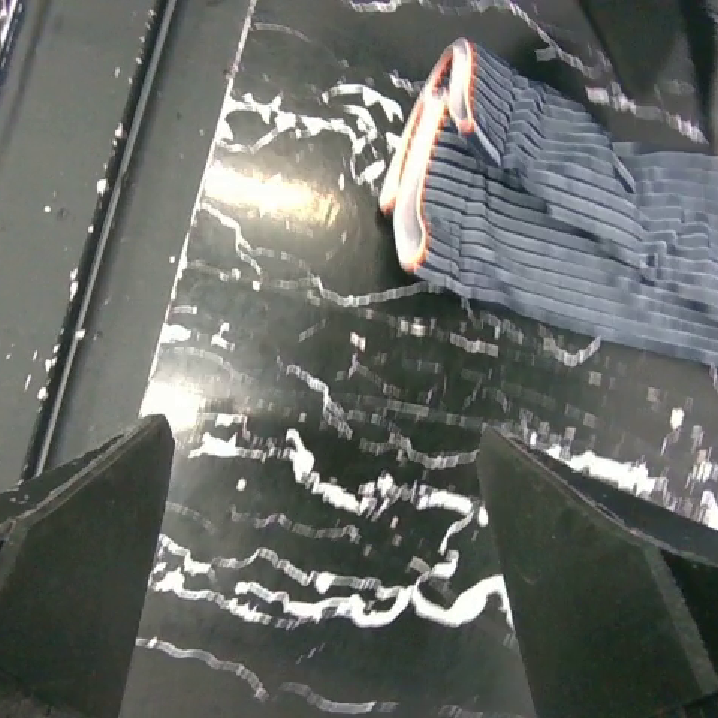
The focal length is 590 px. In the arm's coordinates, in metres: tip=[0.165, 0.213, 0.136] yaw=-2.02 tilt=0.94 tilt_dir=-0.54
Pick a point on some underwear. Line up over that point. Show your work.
Underwear: pixel (623, 243)
Going straight down, the gripper lands at: (288, 425)
Offset right in the image ≈ 0.153 m
Offset up in the image ≈ 0.083 m
Image right, in the arm's axes = (cos(yaw), sin(yaw)) = (cos(-2.02), sin(-2.02)) = (-0.434, -0.901)
Image up, in the arm's axes = (-sin(yaw), cos(yaw)) = (0.901, -0.434)
Move = offset right × image right + offset up × image up = 0.153 × (-0.434, -0.901) + 0.083 × (0.901, -0.434) = (0.008, -0.174) m
Target = tip + move = (0.165, 0.213) + (0.008, -0.174) = (0.173, 0.039) m
Length of the move = √(0.008² + (-0.174)²) = 0.174 m
Lined up before the move (within 0.02 m)? 0.174 ≥ 0.02, so no
